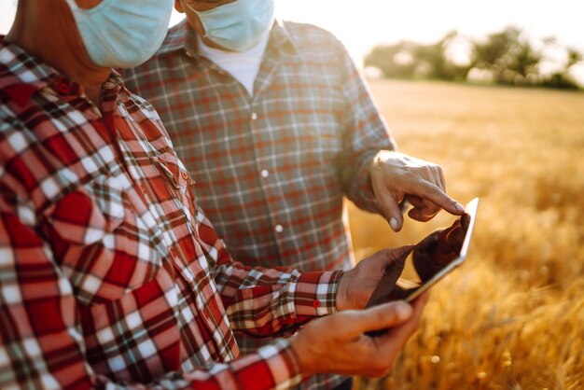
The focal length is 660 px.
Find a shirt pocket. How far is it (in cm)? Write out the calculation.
Pixel: (104, 240)
Endpoints: (80, 187), (127, 292)
Span in the image = √((127 − 80)² + (292 − 187)²) = 115 px
Real span ≈ 15.0 cm
Distance from the camera = focal length × real span / span in the image = 660 × 15.0 / 115 = 86.1 cm
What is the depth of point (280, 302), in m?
1.077
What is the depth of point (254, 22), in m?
1.259
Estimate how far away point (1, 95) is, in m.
0.859
